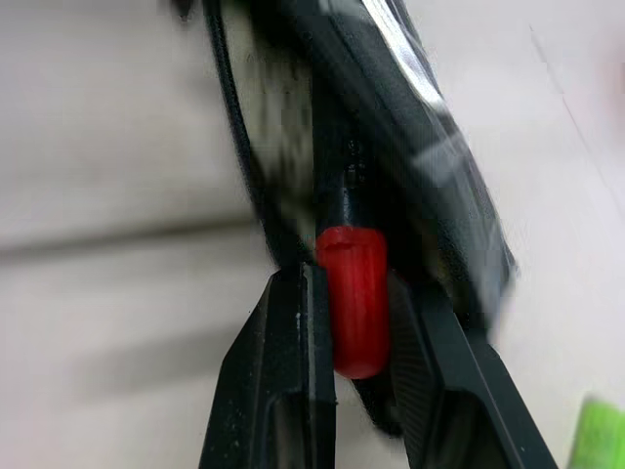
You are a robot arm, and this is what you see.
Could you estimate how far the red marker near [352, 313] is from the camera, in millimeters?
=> 81 millimeters
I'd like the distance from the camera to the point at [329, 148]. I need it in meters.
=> 0.096 meters
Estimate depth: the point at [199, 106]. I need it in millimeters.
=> 138 millimeters
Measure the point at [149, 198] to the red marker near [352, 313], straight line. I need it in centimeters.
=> 7.8 centimeters
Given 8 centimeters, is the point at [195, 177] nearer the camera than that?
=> no
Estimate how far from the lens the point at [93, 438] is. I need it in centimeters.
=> 9.9 centimeters
